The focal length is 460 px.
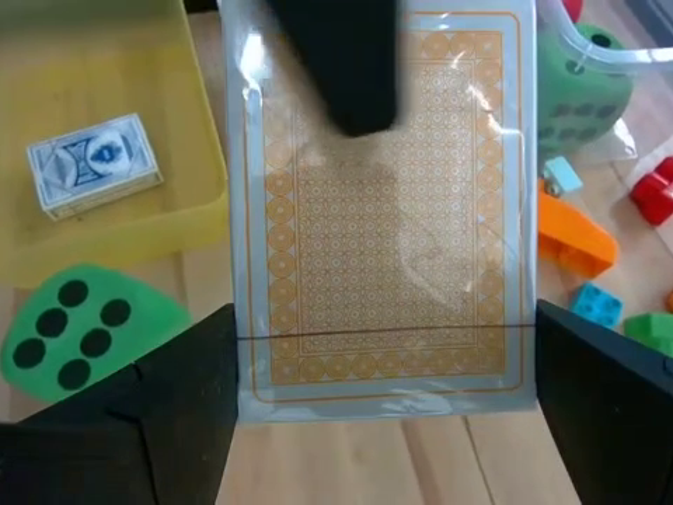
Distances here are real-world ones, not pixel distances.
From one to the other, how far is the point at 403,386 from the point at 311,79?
0.203 feet

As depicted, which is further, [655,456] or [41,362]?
[41,362]

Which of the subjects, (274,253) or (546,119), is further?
(546,119)

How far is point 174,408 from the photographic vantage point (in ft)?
0.225

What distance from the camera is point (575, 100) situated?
1.071ft

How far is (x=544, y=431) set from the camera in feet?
1.044

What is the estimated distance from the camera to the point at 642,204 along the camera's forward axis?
0.394 m

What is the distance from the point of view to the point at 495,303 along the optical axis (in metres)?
0.094

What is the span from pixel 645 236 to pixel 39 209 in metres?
0.512

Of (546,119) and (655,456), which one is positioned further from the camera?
(546,119)

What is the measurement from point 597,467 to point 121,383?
3.13 inches

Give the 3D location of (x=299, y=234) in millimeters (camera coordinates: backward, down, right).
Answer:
(-92, -4, -7)

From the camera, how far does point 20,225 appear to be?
0.368 metres

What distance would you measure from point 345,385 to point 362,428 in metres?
0.241

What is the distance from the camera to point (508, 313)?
0.309ft

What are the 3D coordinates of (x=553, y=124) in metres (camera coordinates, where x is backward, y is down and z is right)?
(-0.360, -0.103, 0.174)

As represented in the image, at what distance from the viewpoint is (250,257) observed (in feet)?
0.301
